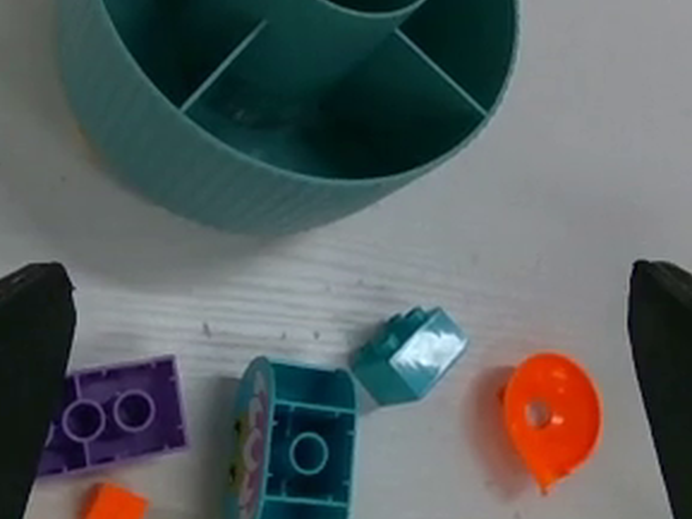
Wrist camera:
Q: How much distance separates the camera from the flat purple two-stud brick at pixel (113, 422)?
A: 30.7 centimeters from the camera.
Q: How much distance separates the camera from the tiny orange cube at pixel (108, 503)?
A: 30.7 centimeters from the camera.
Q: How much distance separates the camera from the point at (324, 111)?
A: 34.7 centimeters from the camera.
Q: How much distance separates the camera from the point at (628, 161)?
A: 45.4 centimeters from the camera.
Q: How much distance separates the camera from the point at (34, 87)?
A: 33.9 centimeters from the camera.
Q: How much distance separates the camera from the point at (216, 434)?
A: 34.1 centimeters from the camera.
